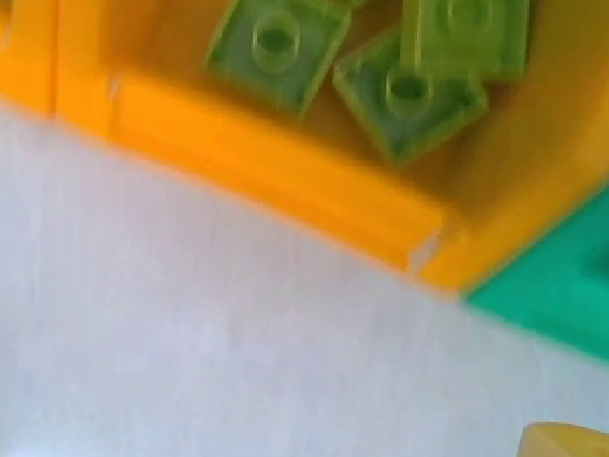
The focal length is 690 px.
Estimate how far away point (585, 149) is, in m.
0.14
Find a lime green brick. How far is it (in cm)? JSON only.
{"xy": [278, 37], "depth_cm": 18.9}
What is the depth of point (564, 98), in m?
0.15
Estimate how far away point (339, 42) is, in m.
0.18
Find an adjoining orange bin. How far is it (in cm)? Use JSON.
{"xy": [77, 6], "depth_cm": 14.7}
